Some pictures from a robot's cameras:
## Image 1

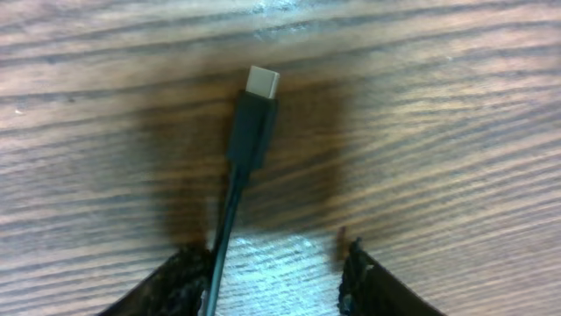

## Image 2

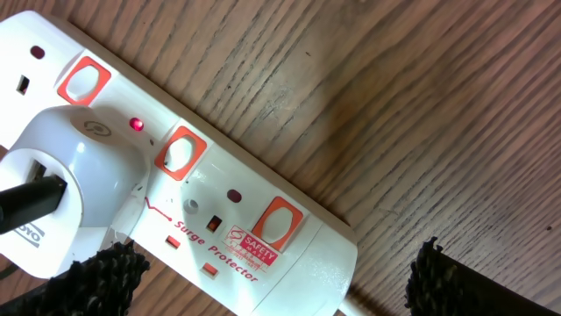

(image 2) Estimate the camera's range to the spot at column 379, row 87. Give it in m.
About 0.132 m.
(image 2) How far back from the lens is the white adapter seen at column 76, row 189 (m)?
About 0.098 m.
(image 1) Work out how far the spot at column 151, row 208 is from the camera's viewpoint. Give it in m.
About 0.095 m.
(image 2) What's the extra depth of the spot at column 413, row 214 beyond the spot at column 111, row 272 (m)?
About 0.062 m.
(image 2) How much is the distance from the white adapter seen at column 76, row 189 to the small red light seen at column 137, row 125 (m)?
About 0.040 m.
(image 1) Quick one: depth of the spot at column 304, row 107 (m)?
About 0.088 m.
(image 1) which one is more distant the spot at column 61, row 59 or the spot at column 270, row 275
The spot at column 270, row 275.
